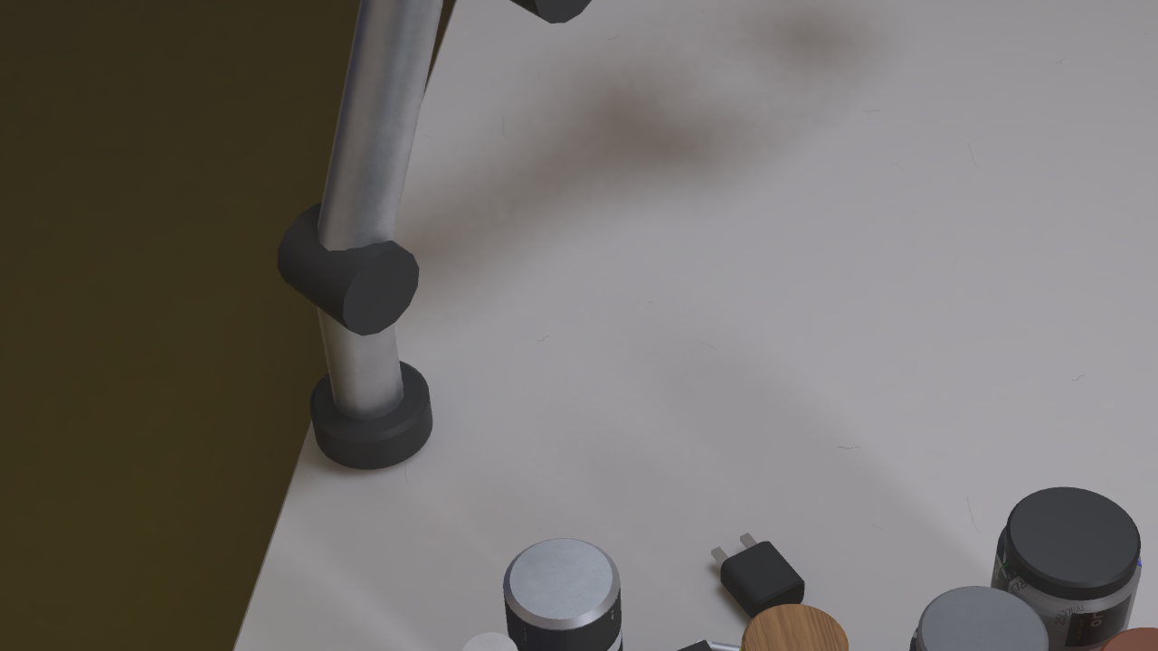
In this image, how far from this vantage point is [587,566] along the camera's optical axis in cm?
109.1

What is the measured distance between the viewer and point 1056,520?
1.066m

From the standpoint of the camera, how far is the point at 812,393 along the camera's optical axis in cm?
135.3

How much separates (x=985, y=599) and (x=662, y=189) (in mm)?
570

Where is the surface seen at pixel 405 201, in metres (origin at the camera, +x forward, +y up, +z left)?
(1.526, 0.098, 0.137)

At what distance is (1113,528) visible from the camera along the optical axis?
106.0 cm

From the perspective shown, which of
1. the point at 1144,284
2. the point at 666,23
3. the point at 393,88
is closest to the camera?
the point at 393,88

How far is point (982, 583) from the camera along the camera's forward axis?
48.21 inches

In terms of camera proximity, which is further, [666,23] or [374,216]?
[666,23]

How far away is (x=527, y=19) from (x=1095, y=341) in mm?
596

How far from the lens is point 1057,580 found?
103.7cm

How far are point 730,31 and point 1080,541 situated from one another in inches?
29.15

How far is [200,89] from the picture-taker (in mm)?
2948

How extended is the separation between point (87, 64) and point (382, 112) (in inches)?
77.71

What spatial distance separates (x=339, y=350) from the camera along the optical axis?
1262mm

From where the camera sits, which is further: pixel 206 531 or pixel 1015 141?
pixel 206 531

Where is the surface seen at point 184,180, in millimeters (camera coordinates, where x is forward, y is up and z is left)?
(2788, 210, 571)
